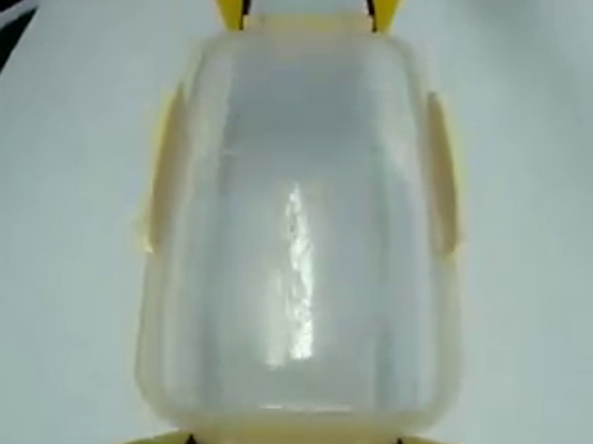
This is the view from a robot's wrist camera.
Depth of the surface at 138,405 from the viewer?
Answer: In camera coordinates, the surface at 138,405 has a depth of 200 mm.
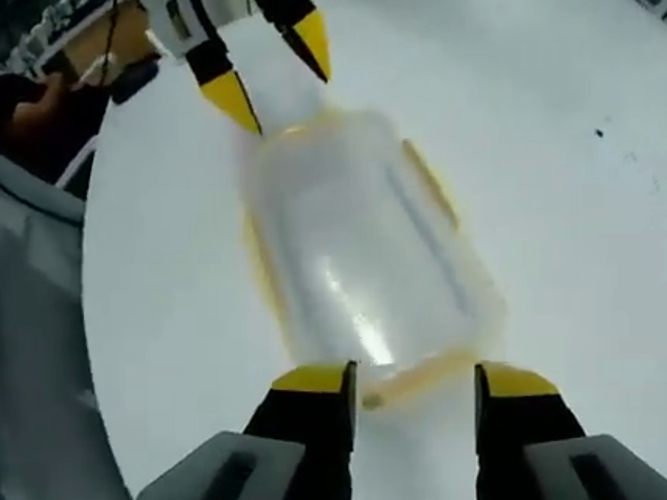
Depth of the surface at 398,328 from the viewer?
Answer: In camera coordinates, the surface at 398,328 has a depth of 218 mm.
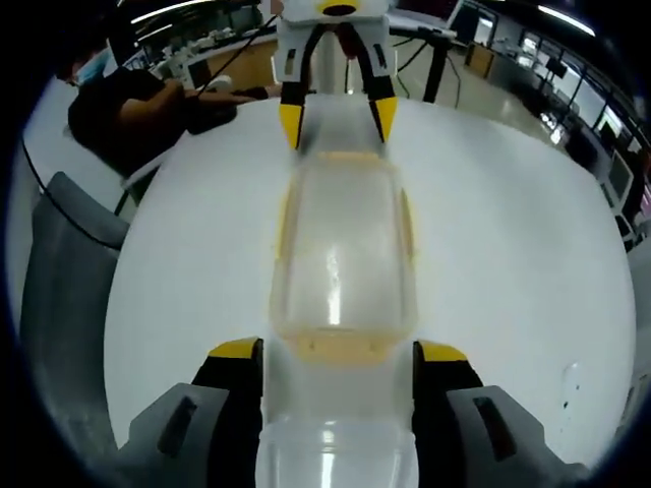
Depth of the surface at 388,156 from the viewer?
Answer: In camera coordinates, the surface at 388,156 has a depth of 226 mm.
